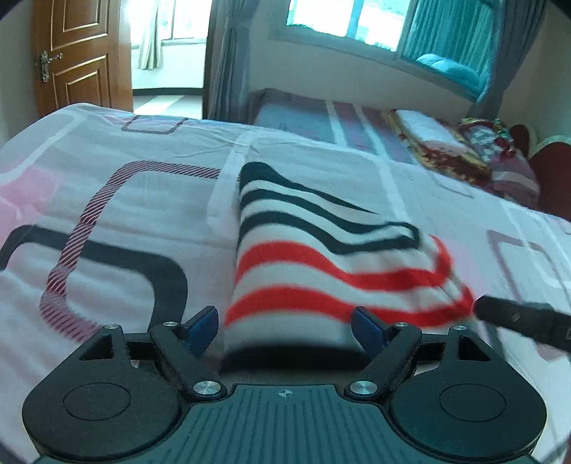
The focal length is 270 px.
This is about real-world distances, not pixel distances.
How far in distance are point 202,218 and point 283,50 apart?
1654 mm

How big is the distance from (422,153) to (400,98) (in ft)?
2.333

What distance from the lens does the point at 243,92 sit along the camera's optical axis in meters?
1.490

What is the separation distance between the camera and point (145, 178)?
28.6 centimetres

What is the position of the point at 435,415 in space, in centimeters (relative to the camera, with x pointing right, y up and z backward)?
(3.5, -3.9, -4.5)

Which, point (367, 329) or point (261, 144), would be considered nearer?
point (367, 329)

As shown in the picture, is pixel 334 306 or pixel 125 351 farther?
pixel 334 306

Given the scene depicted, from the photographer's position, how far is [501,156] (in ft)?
3.647

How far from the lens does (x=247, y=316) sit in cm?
15.2

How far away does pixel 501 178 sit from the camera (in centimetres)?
112.3

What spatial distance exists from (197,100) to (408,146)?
2504 mm

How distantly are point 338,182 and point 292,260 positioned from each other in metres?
0.212

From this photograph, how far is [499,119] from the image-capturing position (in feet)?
4.371

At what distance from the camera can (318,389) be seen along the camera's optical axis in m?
0.061

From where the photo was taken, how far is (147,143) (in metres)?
0.338

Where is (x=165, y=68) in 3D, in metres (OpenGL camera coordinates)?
(-1.493, 2.208, -2.506)

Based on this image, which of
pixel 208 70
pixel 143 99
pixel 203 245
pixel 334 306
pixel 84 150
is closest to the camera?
pixel 334 306

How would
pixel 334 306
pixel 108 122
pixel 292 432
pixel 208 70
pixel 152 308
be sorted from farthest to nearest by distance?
pixel 208 70
pixel 108 122
pixel 152 308
pixel 334 306
pixel 292 432

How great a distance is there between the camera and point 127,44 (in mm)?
1313

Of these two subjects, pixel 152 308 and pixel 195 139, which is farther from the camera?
pixel 195 139

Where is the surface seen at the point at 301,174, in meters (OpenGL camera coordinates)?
(0.019, 0.097, -0.347)

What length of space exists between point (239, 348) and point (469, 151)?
5.122 ft

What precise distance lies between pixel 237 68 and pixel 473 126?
5.246 ft
